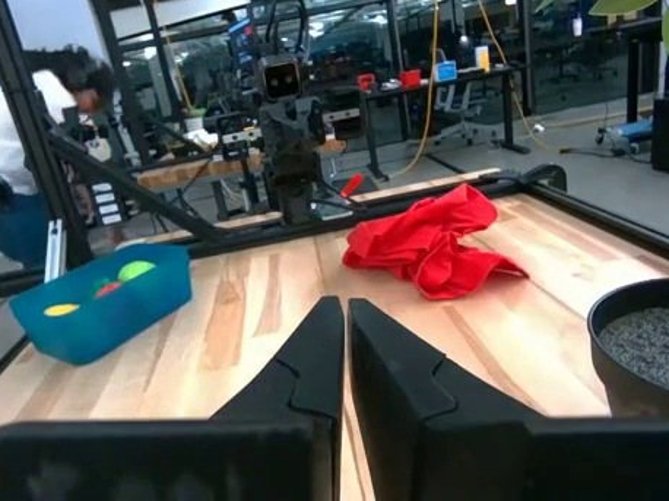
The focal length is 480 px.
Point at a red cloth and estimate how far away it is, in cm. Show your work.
Position in the image: (405, 243)
Opposite edges: (412, 208), (446, 298)
Size in the image = √((446 − 412)² + (298 − 208)²) = 96 px
Physical size ≈ 10.8 cm
Depth = focal length × physical size / size in the image = 480 × 10.8 / 96 = 54.0 cm
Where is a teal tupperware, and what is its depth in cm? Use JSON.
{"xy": [76, 338], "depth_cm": 49.4}
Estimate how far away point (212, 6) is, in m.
4.17
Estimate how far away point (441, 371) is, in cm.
7.1
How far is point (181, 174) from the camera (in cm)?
173.3
